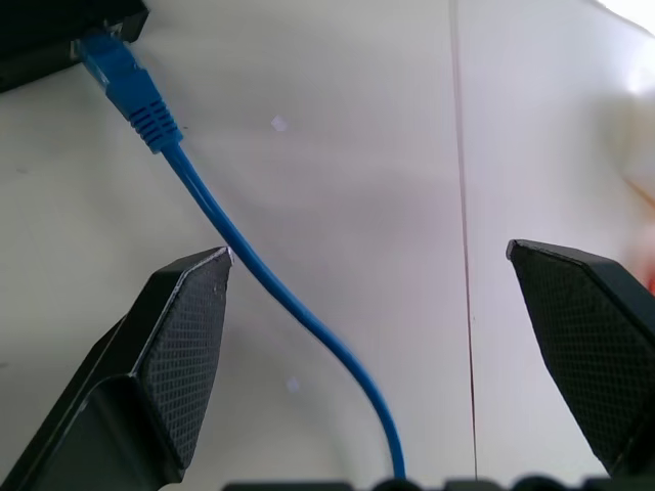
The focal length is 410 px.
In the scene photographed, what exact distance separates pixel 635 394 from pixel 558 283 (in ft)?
0.081

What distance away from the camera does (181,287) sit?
0.073 meters

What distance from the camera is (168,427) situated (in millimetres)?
65

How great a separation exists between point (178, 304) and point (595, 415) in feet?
0.249

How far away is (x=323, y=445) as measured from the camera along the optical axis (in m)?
0.127

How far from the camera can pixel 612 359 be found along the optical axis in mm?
66

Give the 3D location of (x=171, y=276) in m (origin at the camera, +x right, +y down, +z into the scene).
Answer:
(-0.028, 0.006, 0.075)

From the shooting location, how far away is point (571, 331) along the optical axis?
77mm

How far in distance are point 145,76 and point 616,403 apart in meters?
0.123

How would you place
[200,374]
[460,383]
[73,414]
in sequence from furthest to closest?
[460,383]
[200,374]
[73,414]

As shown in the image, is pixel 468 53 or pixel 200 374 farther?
pixel 468 53

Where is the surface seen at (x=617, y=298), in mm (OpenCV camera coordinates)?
(49, 9, 66)

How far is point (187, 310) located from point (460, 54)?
225mm

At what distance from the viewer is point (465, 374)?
0.185 meters

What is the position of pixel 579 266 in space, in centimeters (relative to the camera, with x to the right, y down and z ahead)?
(4.9, 0.4, 7.6)

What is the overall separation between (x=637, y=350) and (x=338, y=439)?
94 mm

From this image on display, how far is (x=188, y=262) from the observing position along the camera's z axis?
0.276 ft

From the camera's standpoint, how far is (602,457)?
0.068m

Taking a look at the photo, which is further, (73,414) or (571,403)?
(571,403)

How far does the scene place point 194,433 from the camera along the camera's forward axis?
0.075 meters

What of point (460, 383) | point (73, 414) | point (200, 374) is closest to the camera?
point (73, 414)

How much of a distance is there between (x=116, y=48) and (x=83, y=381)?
8.6 cm
